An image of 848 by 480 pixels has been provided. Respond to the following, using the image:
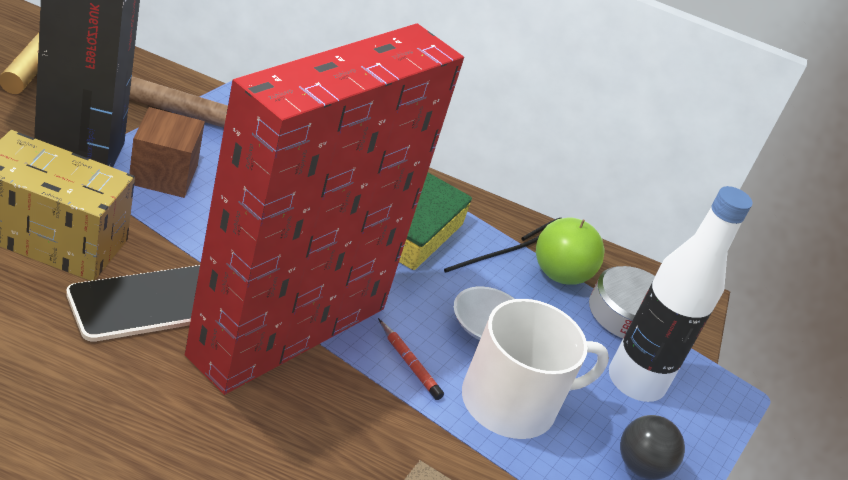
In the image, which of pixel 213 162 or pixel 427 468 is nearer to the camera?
pixel 427 468

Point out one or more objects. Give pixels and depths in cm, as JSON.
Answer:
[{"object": "box", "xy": [315, 198], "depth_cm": 89.0}, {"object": "mug", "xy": [517, 386], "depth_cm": 98.1}]

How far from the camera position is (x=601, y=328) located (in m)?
1.166

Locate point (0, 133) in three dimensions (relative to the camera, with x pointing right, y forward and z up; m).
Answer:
(-0.430, 1.162, 0.108)

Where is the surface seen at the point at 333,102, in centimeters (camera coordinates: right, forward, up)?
(-6.5, 82.8, 9.9)

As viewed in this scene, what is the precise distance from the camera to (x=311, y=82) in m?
0.840

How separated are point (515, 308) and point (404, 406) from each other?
0.437ft

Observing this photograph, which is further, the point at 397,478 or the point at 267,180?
the point at 397,478

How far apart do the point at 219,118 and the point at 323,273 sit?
0.345m

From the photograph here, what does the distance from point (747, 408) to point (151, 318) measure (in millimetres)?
581

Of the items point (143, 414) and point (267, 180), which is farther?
point (143, 414)

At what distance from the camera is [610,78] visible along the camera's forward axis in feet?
5.114

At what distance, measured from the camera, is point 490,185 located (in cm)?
171.6

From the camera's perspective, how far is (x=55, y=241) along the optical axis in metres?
1.020

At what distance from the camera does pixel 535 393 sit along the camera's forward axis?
984 mm

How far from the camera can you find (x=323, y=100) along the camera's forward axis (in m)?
0.826

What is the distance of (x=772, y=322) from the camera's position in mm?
2367

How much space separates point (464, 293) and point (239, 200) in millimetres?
329
